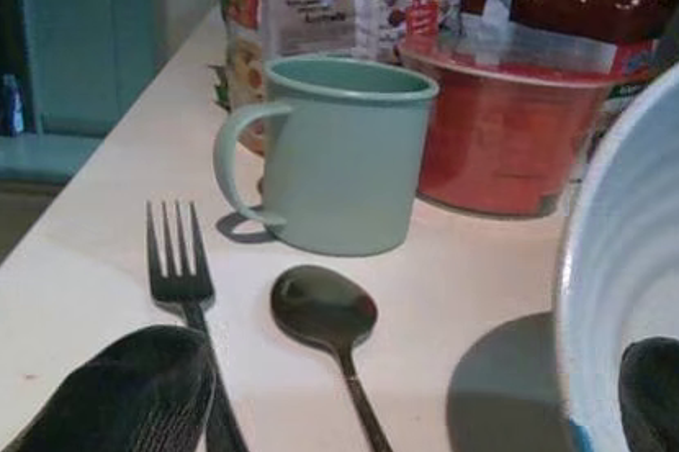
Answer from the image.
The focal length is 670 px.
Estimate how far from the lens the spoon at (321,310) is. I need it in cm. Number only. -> 27.3
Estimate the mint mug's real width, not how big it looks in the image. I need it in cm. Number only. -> 9.8
